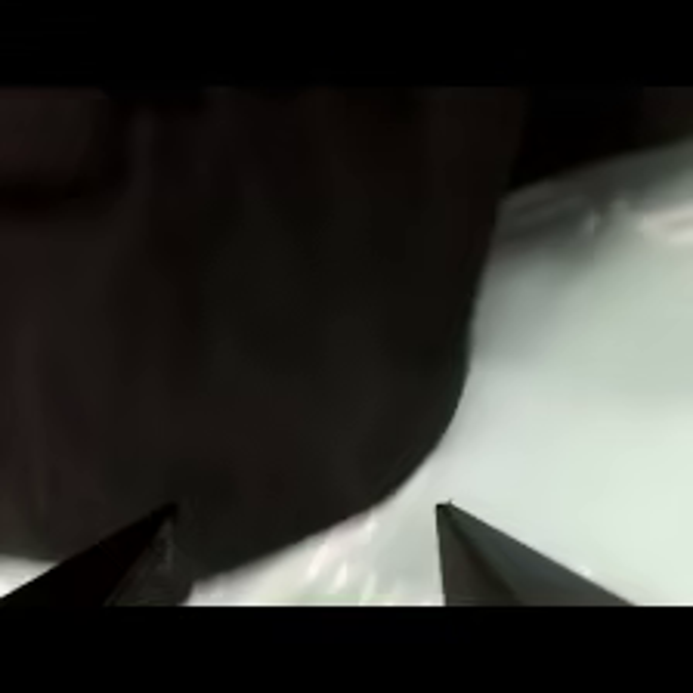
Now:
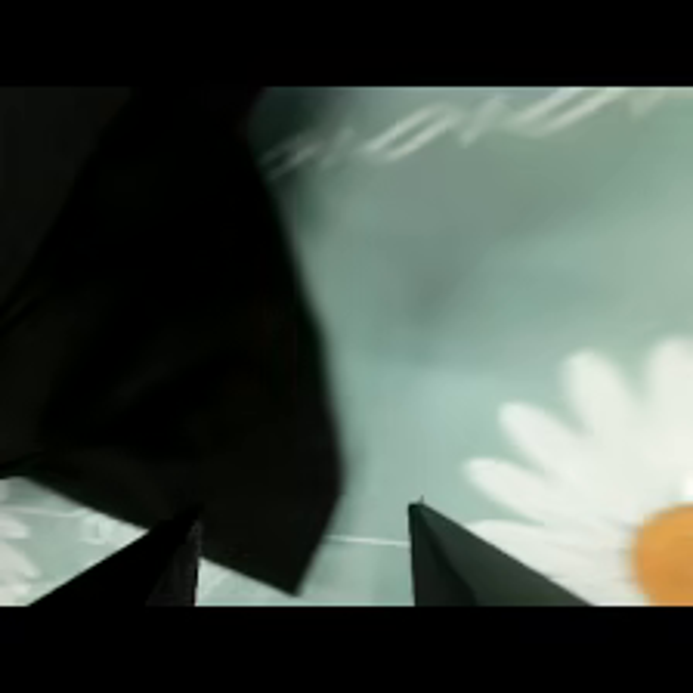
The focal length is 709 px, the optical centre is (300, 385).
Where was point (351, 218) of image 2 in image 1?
out of view
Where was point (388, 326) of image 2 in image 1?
out of view
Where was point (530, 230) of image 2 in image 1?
out of view
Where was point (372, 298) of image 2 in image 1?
out of view
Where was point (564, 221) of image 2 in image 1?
out of view
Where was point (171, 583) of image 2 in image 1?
on the gripper
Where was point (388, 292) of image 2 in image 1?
out of view
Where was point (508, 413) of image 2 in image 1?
out of view
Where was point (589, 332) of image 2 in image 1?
out of view
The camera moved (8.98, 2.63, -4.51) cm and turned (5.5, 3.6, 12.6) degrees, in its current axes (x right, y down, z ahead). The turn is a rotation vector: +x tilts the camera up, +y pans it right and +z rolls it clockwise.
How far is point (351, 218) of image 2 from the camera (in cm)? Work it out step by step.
Match in image 1: out of view, so can't triangulate
Depth by eye: about 18.5 cm
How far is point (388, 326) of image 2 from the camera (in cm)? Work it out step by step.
Match in image 1: out of view, so can't triangulate
Depth by eye: about 19.1 cm
